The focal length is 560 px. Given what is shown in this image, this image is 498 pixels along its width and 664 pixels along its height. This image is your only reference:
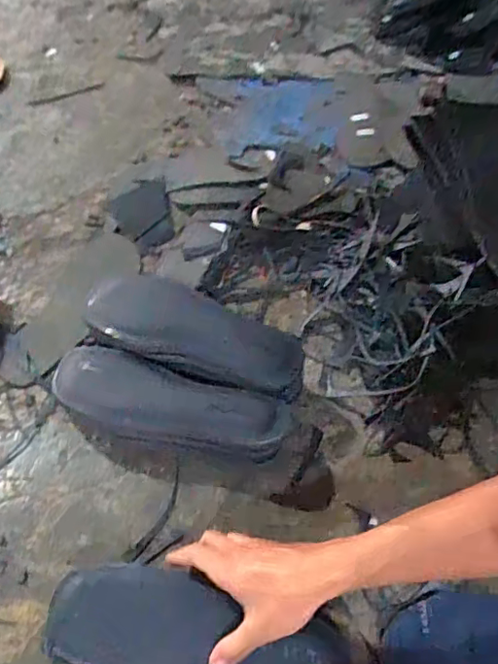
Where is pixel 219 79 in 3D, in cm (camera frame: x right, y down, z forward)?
(-5.8, -38.4, 99.4)

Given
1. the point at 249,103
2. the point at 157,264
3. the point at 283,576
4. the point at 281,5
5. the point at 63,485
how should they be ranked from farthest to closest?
1. the point at 281,5
2. the point at 249,103
3. the point at 157,264
4. the point at 63,485
5. the point at 283,576

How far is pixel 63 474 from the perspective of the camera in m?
0.554

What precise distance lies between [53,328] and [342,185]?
17.77 inches

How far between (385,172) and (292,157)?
13.1cm

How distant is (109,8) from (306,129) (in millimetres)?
523

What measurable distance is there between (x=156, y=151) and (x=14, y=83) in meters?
0.312

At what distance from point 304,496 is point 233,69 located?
74.2 centimetres

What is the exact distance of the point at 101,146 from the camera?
2.878 feet

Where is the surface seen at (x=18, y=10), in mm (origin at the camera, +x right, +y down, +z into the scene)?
(-435, -576, 1131)

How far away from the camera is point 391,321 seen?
2.210 feet

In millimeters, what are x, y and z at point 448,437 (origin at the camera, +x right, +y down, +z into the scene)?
(212, 121, 626)

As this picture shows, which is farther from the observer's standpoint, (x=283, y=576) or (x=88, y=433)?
(x=88, y=433)

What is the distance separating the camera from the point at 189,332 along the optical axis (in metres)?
0.603

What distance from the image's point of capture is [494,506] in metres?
0.399

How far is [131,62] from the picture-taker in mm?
1019

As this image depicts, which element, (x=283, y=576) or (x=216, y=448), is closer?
(x=283, y=576)

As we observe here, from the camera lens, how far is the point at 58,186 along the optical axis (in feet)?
2.686

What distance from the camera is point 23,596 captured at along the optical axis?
0.465 m

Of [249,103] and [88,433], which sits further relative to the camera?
[249,103]

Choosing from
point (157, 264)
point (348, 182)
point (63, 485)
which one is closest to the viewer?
point (63, 485)

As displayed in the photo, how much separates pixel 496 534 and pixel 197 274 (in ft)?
1.576

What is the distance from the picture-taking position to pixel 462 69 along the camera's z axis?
40.26 inches
